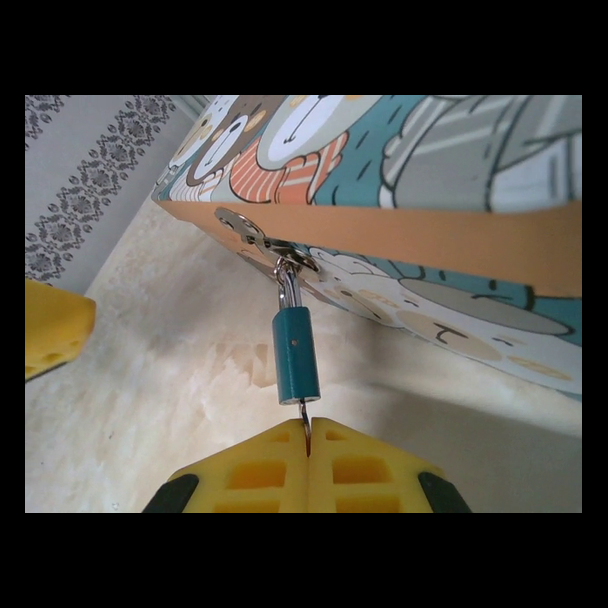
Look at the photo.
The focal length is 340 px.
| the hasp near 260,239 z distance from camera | 0.10 m |
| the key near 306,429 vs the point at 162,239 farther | the point at 162,239 |
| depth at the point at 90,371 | 0.33 m |
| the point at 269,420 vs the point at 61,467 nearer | the point at 269,420 |
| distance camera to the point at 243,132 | 0.10 m |
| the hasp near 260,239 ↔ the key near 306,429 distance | 0.05 m |
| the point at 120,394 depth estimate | 0.25 m |
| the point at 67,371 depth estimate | 0.38 m |
